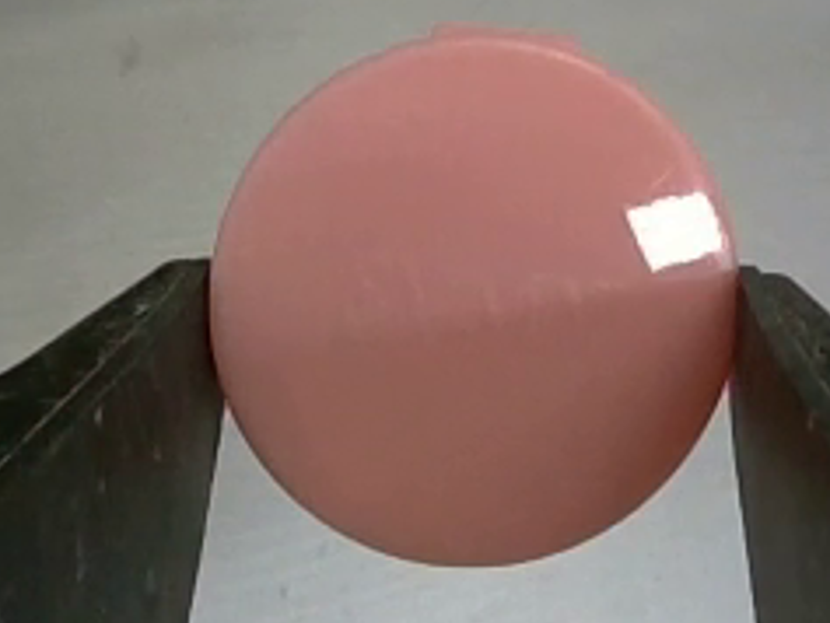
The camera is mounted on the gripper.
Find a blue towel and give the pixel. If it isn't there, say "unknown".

unknown

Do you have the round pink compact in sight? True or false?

True.

